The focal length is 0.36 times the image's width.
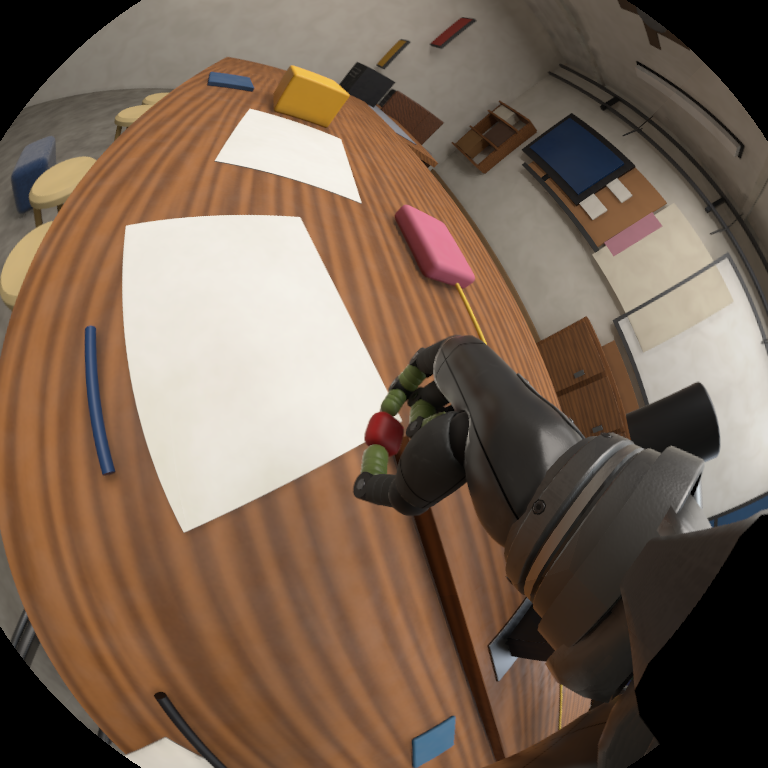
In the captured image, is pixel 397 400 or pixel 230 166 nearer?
pixel 397 400

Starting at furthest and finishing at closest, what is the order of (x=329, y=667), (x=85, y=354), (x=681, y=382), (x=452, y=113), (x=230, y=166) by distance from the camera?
(x=452, y=113), (x=681, y=382), (x=230, y=166), (x=329, y=667), (x=85, y=354)

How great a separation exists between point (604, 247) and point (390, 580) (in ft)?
13.194

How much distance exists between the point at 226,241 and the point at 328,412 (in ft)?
0.988

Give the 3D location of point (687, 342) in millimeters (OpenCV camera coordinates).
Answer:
(3517, -481, 1722)

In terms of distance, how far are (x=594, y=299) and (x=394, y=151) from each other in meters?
3.153

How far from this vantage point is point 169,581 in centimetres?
15.4

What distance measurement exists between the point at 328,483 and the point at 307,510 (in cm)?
4.2

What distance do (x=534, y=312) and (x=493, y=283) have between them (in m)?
3.095

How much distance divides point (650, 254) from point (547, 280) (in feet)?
5.197

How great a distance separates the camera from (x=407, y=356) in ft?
1.531

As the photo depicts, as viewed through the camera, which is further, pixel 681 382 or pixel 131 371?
pixel 681 382

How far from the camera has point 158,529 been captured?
0.171 metres

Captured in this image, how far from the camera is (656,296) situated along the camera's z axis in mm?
1965

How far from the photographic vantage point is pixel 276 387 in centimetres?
30.4

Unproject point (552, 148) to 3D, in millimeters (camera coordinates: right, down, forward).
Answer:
(2482, -3469, 2403)

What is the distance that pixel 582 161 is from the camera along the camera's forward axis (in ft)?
7.051

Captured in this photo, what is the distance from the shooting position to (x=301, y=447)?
0.971 feet

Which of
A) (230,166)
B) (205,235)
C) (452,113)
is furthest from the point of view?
(452,113)

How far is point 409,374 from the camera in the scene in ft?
0.607

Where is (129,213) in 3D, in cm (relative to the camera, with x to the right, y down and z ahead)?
(-39.3, -26.4, 23.0)

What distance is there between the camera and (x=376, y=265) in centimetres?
51.9
